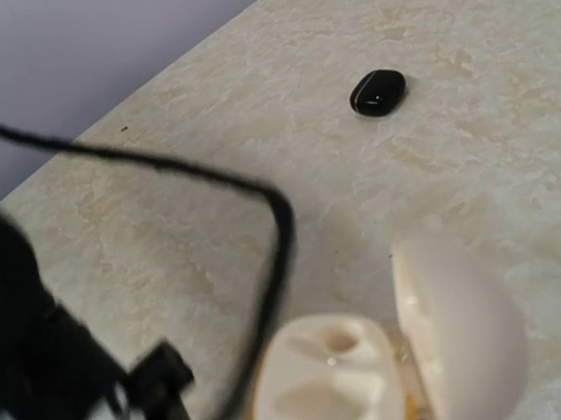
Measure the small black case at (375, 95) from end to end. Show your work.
Real span ≈ 5.5 cm
Edges: (359, 113), (399, 72)
Span in pixels = √((399 − 359)² + (113 − 72)²) = 57 px
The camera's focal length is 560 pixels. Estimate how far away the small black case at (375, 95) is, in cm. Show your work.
Depth = focal length × real span ÷ span in pixels = 560 × 5.5 ÷ 57 = 54.0 cm
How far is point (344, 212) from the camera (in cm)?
44.4
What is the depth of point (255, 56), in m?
0.724
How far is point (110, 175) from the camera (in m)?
0.655
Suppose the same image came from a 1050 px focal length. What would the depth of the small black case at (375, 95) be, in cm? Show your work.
Depth = focal length × real span ÷ span in pixels = 1050 × 5.5 ÷ 57 = 101.3 cm
